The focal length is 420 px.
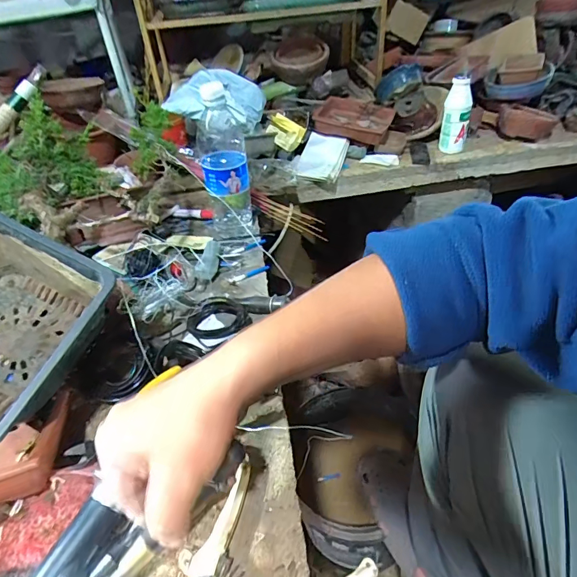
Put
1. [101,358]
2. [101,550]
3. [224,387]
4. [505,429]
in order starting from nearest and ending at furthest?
[224,387] → [101,550] → [505,429] → [101,358]

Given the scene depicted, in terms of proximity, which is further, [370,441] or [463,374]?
[370,441]

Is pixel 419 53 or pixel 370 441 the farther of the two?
pixel 419 53

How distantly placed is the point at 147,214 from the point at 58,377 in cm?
21.0

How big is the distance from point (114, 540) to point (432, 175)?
2.633ft

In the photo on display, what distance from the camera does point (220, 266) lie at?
2.019 feet

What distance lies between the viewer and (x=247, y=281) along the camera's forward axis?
0.589 m

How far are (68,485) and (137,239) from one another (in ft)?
1.115

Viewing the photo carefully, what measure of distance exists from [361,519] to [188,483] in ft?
2.129

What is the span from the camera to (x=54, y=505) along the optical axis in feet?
1.137

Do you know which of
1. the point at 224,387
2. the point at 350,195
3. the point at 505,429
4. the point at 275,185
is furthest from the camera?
the point at 350,195

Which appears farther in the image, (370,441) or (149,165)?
(370,441)

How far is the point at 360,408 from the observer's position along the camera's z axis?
852mm

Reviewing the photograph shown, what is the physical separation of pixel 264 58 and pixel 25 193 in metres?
1.148

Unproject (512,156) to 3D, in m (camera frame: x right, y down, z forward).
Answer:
(0.448, -0.265, 0.844)

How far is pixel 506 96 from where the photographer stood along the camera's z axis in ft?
2.772

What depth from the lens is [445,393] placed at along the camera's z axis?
39.5 centimetres

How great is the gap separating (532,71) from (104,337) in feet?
3.028

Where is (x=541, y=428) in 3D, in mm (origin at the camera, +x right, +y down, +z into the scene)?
(221, 122, 368)

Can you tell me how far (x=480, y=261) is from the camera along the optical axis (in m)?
0.307

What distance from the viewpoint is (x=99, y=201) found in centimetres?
57.1

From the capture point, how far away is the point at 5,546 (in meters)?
0.331

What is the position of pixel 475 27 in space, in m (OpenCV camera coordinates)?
(0.507, -0.710, 1.146)
